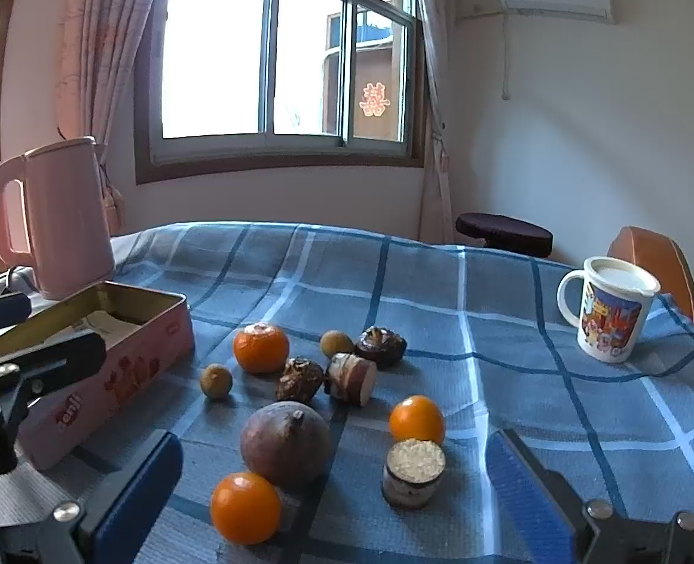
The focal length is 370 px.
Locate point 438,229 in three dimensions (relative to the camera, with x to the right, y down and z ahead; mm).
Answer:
(650, -379, 2545)

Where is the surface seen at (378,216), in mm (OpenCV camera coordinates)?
(195, -406, 2227)

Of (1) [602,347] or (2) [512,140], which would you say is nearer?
(1) [602,347]

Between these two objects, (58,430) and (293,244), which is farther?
(293,244)

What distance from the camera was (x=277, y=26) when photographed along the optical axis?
137.4cm

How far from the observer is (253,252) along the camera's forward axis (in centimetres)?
49.9

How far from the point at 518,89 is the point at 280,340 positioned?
2.613 m

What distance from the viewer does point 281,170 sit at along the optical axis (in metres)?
1.592

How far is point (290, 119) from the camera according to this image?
1684mm

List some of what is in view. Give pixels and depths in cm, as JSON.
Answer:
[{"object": "small jar", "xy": [412, 475], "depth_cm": 16.9}, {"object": "printed mug", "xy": [608, 310], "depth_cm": 31.4}, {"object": "open pink tin box", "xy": [115, 361], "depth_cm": 22.9}, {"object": "big reddish-brown fruit", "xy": [285, 443], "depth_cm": 16.9}]

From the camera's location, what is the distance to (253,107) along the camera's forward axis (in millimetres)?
1501

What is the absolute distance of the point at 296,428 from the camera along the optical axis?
17.2 centimetres

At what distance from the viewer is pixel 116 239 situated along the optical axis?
587 mm

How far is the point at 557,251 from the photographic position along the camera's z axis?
7.352 ft

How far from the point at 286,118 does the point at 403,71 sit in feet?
3.393

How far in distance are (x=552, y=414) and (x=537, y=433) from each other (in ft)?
0.109

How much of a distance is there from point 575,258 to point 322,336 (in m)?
2.437

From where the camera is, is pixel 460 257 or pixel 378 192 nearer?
pixel 460 257
